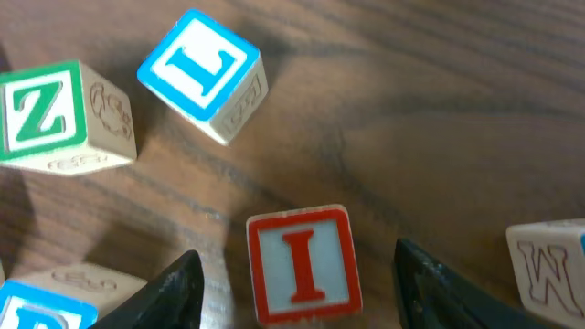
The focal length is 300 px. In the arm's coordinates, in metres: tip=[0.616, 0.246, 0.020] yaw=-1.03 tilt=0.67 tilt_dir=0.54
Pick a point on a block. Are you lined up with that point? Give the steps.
Block: pixel (202, 68)
Going straight down, the gripper lands at: (288, 271)
Gap right in the image ≈ -0.027 m
Gap up in the image ≈ 0.063 m
Image right, in the arm's axes = (cos(yaw), sin(yaw)) = (cos(-1.03), sin(-1.03)) = (0.515, -0.857)
Image up, in the arm's axes = (-sin(yaw), cos(yaw)) = (0.857, 0.515)
Move = gap right · image right + gap up · image up = -0.027 · (0.515, -0.857) + 0.063 · (0.857, 0.515) = (0.040, 0.056) m
Goal = tip + move = (0.616, 0.246) + (0.040, 0.056) = (0.656, 0.302) m
Distance to move = √(0.040² + 0.056²) = 0.069 m
Lined up (within 0.02 m)? 0.069 ≥ 0.02, so no
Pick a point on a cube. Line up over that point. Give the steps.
Cube: pixel (66, 127)
Going straight down, the gripper lands at: (288, 271)
Gap right in the image ≈ -0.070 m
Gap up in the image ≈ 0.043 m
Image right, in the arm's axes = (cos(yaw), sin(yaw)) = (cos(-1.03), sin(-1.03)) = (0.515, -0.857)
Image up, in the arm's axes = (-sin(yaw), cos(yaw)) = (0.857, 0.515)
Move = gap right · image right + gap up · image up = -0.070 · (0.515, -0.857) + 0.043 · (0.857, 0.515) = (0.001, 0.082) m
Goal = tip + move = (0.616, 0.246) + (0.001, 0.082) = (0.617, 0.328) m
Distance to move = √(0.001² + 0.082²) = 0.082 m
Lined up to begin with (within 0.02 m)? 0.082 ≥ 0.02, so no
